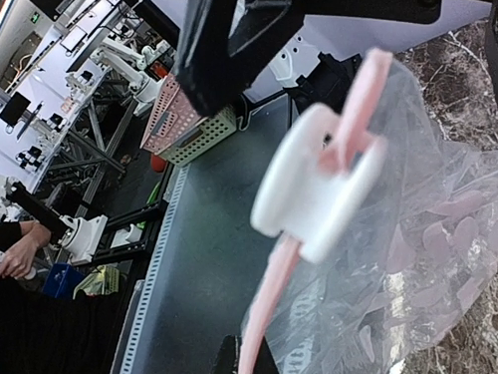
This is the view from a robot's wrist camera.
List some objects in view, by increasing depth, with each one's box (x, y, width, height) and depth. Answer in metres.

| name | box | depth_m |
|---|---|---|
| pink plastic piece | [141, 75, 64, 80] | 0.732 |
| light green plastic basket | [158, 107, 79, 60] | 0.774 |
| blue plastic bin | [43, 263, 42, 36] | 1.889 |

